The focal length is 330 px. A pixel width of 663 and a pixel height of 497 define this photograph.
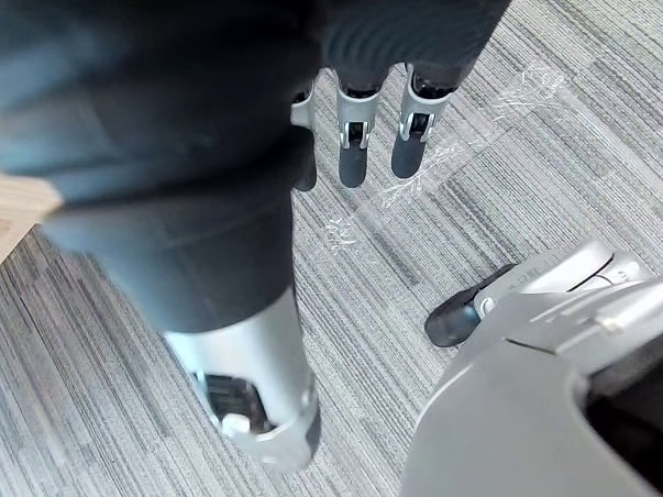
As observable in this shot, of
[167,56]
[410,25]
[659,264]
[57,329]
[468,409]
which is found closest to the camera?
[167,56]

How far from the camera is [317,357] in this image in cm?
61.6

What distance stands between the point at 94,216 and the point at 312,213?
59.5 centimetres

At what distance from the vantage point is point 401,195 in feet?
1.958

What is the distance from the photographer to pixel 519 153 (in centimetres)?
56.3

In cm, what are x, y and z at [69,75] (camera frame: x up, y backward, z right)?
(1.8, -3.4, -2.7)

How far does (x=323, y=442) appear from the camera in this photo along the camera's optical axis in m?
0.603

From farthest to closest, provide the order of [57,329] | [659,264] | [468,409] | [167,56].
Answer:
[57,329] > [659,264] > [468,409] > [167,56]

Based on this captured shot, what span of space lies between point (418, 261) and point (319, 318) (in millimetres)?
207

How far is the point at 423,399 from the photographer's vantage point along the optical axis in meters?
0.564

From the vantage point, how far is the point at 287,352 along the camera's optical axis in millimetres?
62

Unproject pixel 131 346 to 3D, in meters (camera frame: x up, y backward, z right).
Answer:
(-0.225, -0.732, -0.457)

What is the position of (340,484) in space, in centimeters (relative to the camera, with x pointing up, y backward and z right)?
(-42.8, -58.9, 1.6)

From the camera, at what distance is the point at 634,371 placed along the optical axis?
0.384 feet

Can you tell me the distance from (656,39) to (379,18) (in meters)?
0.731

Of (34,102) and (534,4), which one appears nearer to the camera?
(34,102)

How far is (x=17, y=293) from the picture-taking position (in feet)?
2.790

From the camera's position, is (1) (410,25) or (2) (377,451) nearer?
(1) (410,25)

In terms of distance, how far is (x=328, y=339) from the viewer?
2.007 ft

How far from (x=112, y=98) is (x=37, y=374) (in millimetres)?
1125

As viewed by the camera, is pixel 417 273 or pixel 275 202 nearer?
pixel 275 202

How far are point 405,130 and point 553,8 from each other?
619 millimetres

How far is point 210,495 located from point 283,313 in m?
0.812
